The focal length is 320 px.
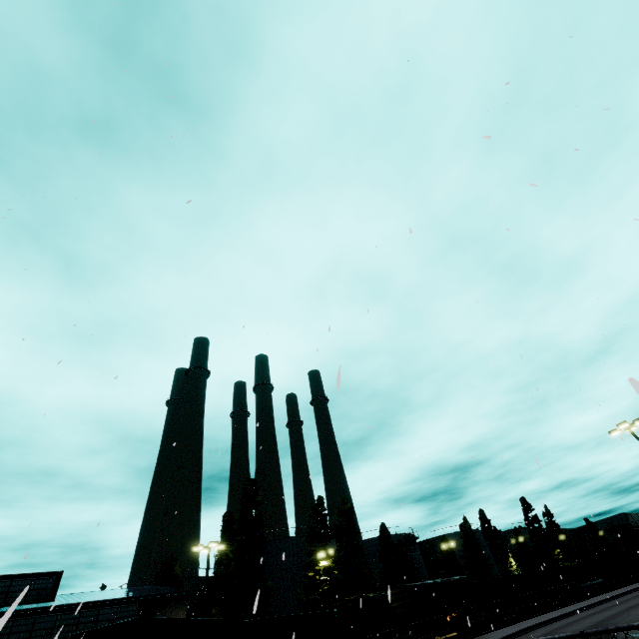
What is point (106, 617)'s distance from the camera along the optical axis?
2458cm

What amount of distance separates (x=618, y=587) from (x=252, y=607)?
67888mm

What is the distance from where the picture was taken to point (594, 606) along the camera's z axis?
3691 cm

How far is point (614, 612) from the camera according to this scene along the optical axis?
2764 centimetres

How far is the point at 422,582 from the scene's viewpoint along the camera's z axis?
112ft

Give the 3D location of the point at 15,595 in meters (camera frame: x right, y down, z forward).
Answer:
(-23.45, 21.29, 24.64)

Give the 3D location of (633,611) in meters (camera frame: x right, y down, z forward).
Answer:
(24.91, 23.17, 25.34)

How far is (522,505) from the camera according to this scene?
78.8 m

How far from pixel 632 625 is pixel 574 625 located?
3671 cm

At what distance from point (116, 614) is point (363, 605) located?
2259cm

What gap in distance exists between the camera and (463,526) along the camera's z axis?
2415 inches

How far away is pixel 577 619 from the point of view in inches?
1148

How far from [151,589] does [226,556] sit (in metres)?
7.16

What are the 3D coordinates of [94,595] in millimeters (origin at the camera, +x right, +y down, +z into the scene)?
(-20238, 24815, 28719)

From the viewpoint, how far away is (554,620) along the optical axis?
3212 cm

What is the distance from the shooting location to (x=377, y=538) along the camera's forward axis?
55562mm

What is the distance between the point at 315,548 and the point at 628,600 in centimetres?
3461
